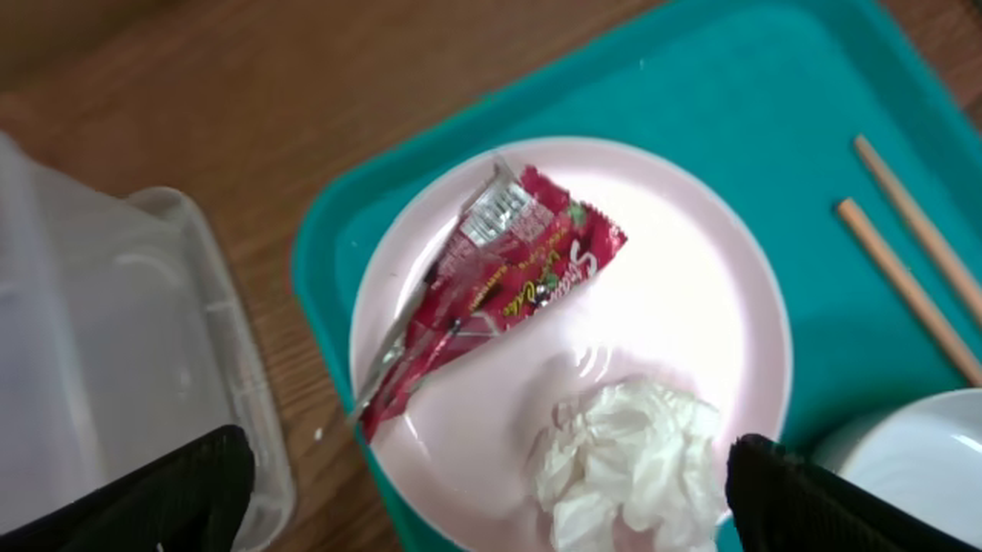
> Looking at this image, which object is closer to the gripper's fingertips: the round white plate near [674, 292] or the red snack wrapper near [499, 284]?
The red snack wrapper
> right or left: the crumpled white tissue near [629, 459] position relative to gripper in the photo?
Right
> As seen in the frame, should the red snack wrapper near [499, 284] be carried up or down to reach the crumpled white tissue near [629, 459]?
Down
